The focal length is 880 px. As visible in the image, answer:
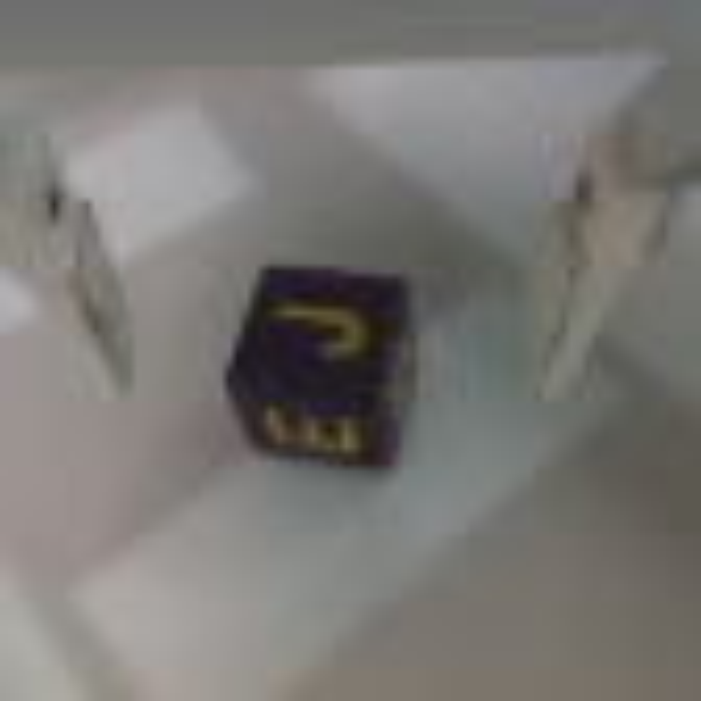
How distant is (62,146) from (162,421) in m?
0.109

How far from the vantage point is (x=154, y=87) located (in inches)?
11.41

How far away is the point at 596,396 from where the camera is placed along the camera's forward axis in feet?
0.717

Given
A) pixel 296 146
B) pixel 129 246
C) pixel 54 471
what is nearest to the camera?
pixel 54 471

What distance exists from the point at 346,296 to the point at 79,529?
0.270ft

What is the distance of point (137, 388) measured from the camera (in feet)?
0.739

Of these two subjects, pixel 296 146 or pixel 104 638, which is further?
pixel 296 146

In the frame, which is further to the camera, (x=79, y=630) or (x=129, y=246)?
(x=129, y=246)

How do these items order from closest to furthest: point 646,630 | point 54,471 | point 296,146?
1. point 646,630
2. point 54,471
3. point 296,146

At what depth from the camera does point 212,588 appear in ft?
0.639

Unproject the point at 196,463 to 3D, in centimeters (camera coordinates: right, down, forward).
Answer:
(-3.9, 2.7, 21.3)

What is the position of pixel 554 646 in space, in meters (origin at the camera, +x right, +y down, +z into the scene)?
(0.041, 0.062, 0.185)

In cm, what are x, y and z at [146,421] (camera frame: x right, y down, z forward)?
(-5.3, 1.7, 22.0)

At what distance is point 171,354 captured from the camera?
0.756 feet

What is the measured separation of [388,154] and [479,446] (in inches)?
4.07

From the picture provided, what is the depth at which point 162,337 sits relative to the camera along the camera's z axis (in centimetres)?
23.4

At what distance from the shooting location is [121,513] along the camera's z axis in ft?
0.676

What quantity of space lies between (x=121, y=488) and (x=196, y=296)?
0.059m

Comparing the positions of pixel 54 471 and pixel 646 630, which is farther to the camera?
pixel 54 471

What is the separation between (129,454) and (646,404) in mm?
127

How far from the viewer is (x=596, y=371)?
8.77 inches

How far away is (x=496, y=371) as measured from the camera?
22.4 cm
